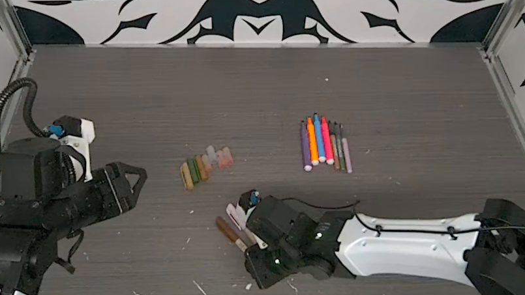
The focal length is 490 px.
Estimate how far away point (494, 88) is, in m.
1.19
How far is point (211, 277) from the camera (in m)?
0.87
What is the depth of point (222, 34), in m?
1.25
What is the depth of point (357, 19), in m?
1.22
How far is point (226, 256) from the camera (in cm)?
90.0
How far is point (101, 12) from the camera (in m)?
1.19
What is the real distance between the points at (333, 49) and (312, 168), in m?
0.37
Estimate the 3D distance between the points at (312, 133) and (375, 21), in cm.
36.3
